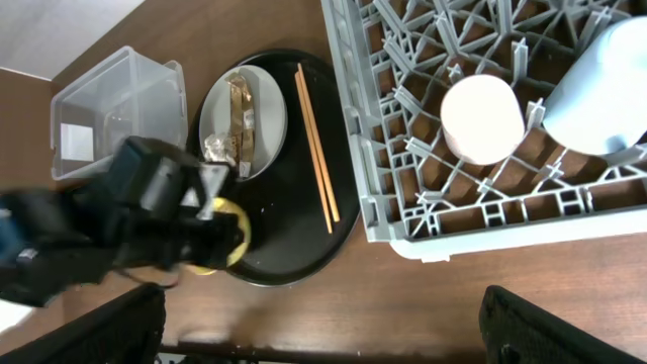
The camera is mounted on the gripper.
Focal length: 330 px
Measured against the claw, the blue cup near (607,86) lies right.
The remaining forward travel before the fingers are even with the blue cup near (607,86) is 18 cm.
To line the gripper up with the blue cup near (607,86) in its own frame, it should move 21 cm right and 4 cm up.
